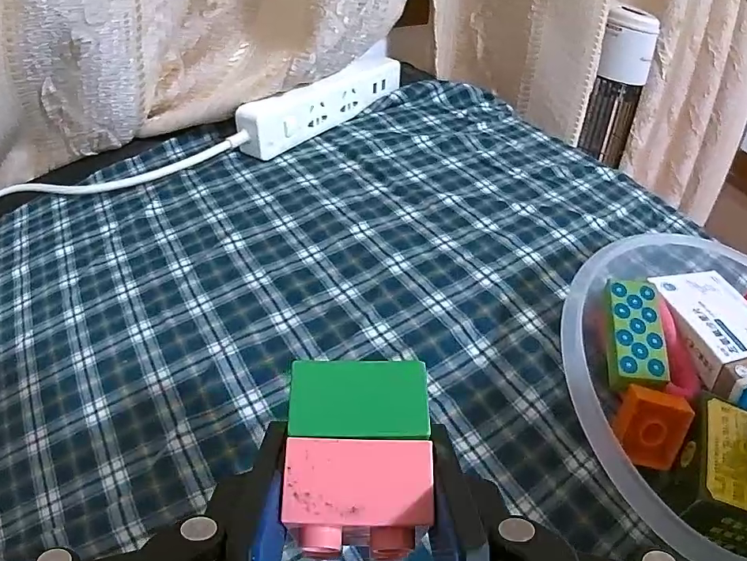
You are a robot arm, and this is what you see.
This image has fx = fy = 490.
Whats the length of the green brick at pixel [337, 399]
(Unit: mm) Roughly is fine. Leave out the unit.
31
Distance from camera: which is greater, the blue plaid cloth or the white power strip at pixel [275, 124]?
white power strip
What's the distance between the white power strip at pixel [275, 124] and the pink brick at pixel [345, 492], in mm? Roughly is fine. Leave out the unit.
341
